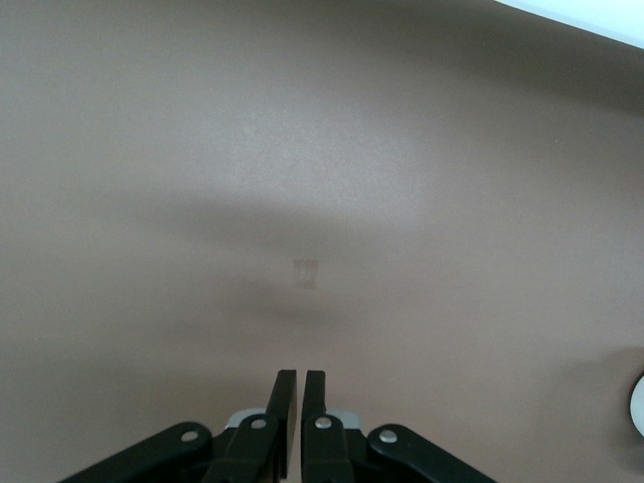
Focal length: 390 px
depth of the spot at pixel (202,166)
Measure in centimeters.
35.0 cm from the camera.

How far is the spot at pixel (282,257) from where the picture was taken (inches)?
The camera is 14.5 in from the spot at pixel (282,257).

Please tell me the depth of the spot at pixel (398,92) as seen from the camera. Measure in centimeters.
About 35.1 cm from the camera.

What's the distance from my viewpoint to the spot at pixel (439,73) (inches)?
Maybe 13.8 in.

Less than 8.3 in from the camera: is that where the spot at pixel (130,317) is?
No

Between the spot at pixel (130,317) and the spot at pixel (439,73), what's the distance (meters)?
The distance is about 0.365 m.

